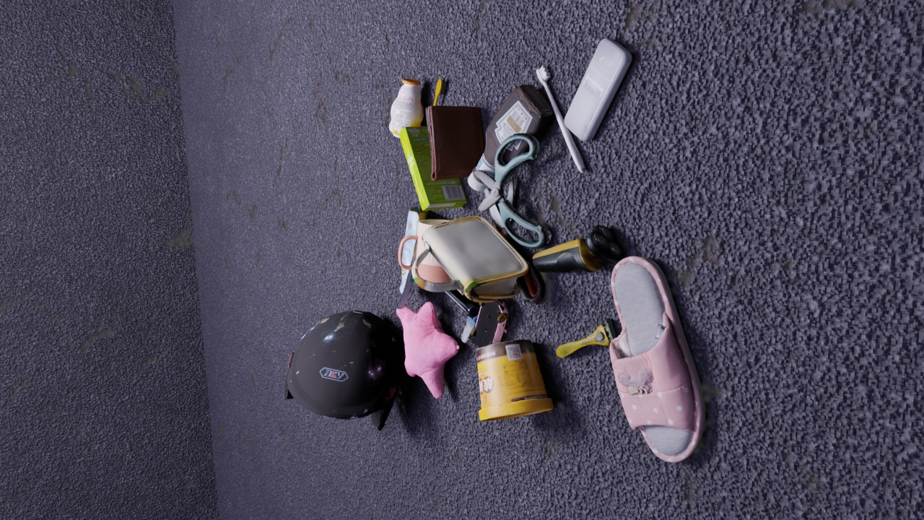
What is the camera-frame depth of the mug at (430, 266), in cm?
121.0
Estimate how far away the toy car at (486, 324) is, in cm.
114.2
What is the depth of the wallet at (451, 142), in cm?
111.8
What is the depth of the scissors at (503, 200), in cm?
102.5
